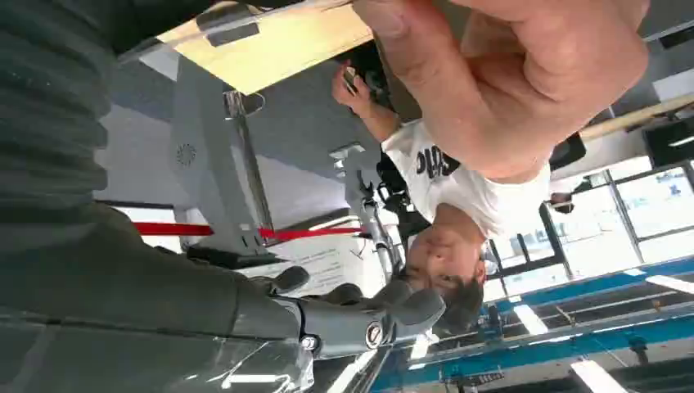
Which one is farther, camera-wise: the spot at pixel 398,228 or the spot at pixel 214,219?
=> The spot at pixel 398,228 is further away.
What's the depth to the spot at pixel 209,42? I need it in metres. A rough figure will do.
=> It's roughly 0.50 metres from the lens.
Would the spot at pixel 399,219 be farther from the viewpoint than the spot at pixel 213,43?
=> Yes
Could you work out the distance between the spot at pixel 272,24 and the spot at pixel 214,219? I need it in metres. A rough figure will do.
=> That's roughly 1.13 metres.
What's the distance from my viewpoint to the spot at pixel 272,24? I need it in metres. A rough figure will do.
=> About 0.51 metres from the camera.
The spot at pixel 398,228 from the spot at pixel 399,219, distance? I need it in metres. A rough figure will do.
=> It comes to 0.07 metres.
